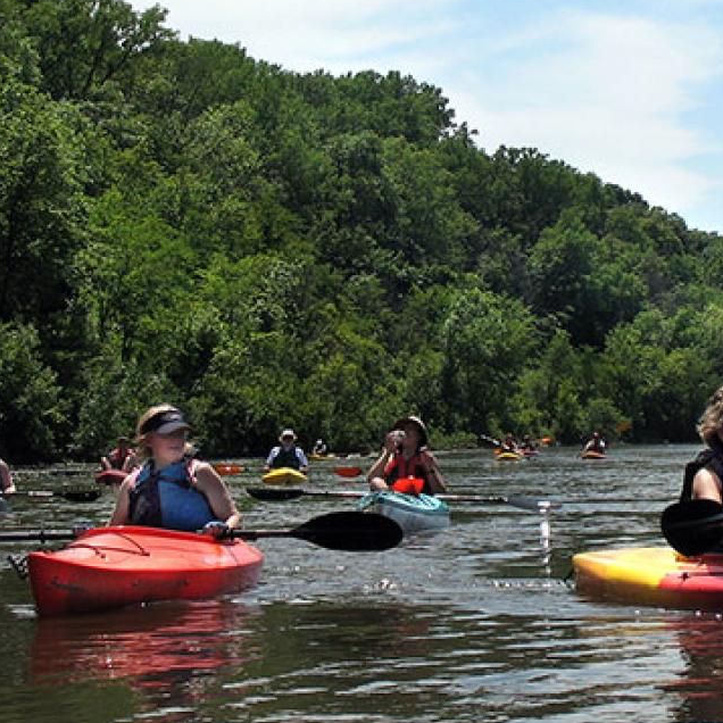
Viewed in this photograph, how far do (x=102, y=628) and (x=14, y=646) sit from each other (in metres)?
0.68

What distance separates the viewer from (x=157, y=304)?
51.8 meters

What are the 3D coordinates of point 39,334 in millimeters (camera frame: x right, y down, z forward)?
(-8537, -706, 42532)

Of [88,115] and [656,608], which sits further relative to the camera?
[88,115]

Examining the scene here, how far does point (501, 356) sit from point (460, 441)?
831 centimetres

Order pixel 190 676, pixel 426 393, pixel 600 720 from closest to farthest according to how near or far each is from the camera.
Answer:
pixel 600 720 < pixel 190 676 < pixel 426 393

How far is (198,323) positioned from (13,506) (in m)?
31.7

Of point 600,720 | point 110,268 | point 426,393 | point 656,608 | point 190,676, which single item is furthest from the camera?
point 426,393

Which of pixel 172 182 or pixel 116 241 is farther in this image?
pixel 172 182

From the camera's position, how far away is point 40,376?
128 ft

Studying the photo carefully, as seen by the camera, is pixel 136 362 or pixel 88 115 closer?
pixel 136 362

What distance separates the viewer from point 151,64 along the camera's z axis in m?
80.0

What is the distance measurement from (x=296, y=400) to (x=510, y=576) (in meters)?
43.9

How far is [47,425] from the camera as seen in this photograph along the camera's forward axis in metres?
39.7

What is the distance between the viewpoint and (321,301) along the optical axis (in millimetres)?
68225

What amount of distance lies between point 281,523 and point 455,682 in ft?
33.4

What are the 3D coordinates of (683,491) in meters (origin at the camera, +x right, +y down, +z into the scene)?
(1.87, 0.76, 9.23)

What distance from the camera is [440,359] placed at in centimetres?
7170

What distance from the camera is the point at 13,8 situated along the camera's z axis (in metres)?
67.1

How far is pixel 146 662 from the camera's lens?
768 centimetres

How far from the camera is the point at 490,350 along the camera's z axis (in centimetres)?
7265

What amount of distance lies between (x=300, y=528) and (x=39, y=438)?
95.2ft

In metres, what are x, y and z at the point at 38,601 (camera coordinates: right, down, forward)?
(-1.89, 1.41, 9.37)
